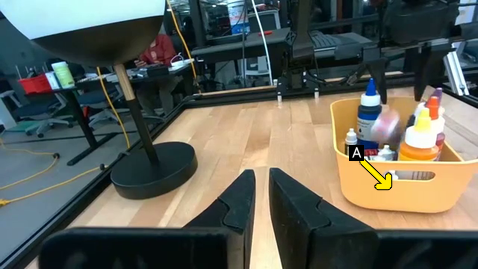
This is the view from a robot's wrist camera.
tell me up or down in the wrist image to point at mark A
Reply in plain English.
Looks like down.
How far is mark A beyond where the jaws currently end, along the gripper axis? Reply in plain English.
About 0.136 m, forward only.
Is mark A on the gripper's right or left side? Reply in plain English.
Right!
